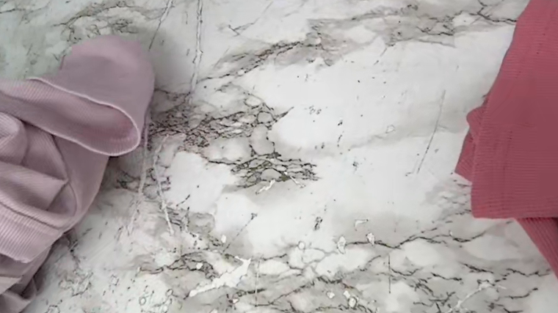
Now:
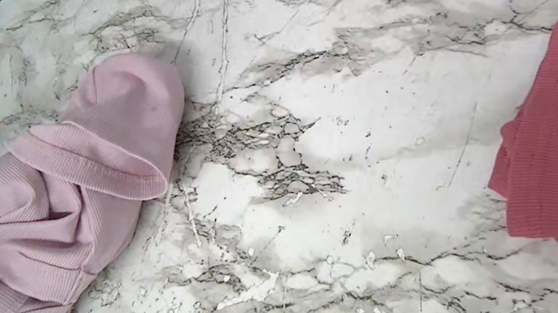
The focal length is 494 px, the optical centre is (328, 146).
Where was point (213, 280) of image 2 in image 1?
[185, 267]
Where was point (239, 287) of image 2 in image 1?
[212, 274]
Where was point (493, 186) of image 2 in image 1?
[459, 171]
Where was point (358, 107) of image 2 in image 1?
[331, 96]
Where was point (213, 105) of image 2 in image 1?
[186, 95]
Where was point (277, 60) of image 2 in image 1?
[251, 50]
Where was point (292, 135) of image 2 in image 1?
[265, 124]
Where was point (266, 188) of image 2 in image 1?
[239, 176]
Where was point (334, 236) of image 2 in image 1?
[306, 222]
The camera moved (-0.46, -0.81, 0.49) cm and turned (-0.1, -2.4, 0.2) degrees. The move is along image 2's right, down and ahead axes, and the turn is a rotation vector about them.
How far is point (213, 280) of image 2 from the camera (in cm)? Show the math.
In image 1: (185, 267)
Lens distortion: small, but non-square pixels can throw off triangulation
Estimated depth ≈ 33.5 cm
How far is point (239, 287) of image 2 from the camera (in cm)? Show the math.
In image 1: (212, 274)
Lens distortion: small, but non-square pixels can throw off triangulation
Estimated depth ≈ 32.5 cm
